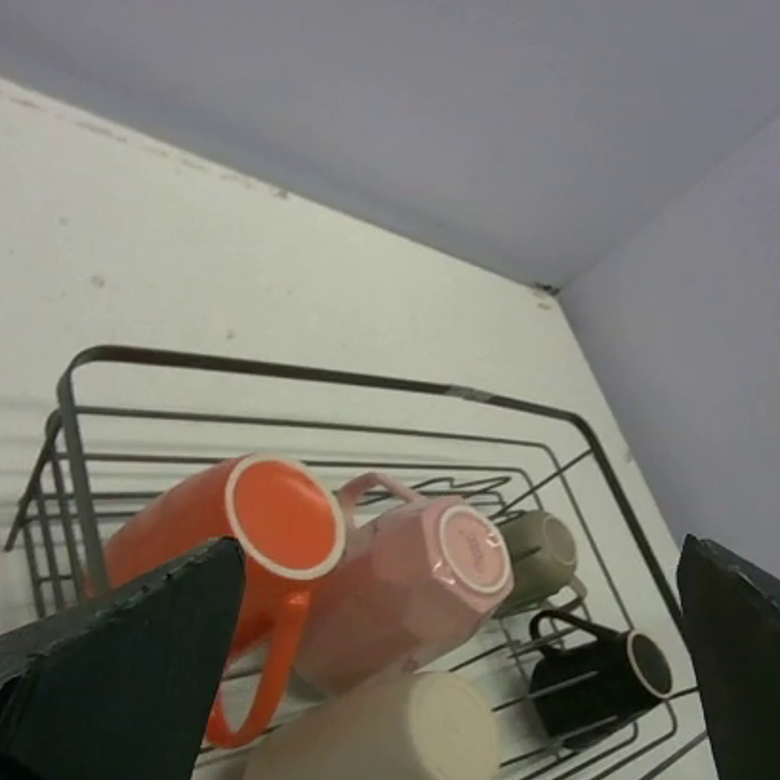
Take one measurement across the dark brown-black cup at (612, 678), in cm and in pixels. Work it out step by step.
Real span ~ 9.4 cm
Edge pixels: (533, 678), (670, 678)
Span in pixels = 670 - 533 = 137 px
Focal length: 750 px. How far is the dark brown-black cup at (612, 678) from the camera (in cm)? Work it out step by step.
Depth = focal length * real span / span in pixels = 750 * 9.4 / 137 = 51.5 cm
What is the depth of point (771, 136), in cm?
89.4
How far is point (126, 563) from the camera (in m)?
0.309
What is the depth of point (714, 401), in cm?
91.9
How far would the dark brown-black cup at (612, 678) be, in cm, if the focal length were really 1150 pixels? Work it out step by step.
Depth = focal length * real span / span in pixels = 1150 * 9.4 / 137 = 78.9 cm
